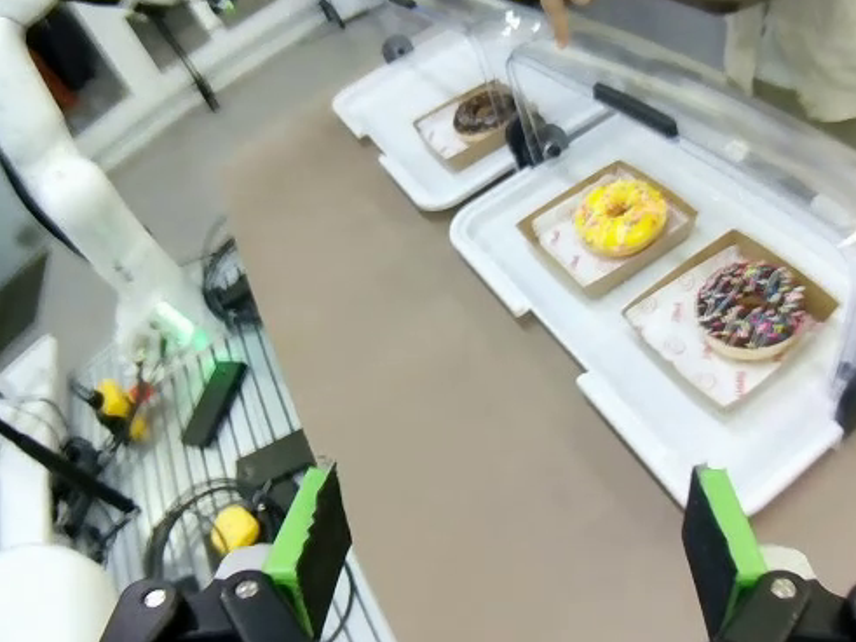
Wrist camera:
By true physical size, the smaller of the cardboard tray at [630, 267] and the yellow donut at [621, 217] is the yellow donut.
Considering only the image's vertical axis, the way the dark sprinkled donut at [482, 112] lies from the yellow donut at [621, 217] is up.
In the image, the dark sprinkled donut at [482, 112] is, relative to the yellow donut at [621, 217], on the left.
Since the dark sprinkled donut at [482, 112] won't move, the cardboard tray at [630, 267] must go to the left in the image to meet it.
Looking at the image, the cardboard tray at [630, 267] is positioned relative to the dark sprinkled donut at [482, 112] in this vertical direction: down.
